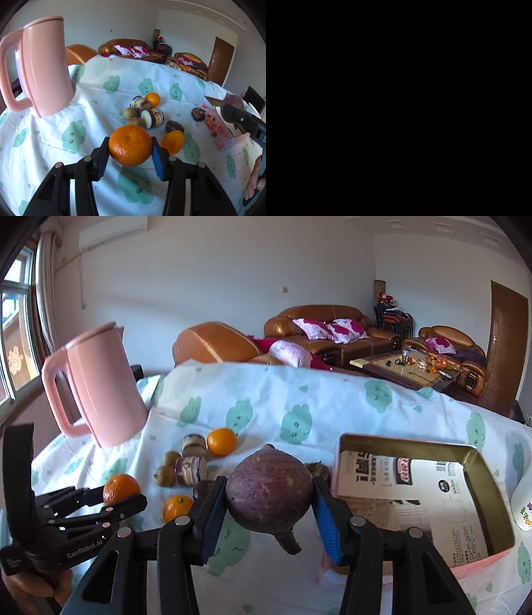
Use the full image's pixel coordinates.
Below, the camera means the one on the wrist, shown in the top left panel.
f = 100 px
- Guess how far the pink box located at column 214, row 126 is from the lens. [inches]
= 6.9
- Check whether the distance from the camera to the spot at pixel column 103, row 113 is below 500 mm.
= Yes.
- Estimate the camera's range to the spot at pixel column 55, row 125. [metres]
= 0.160
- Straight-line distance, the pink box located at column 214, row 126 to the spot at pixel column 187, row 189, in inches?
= 6.3
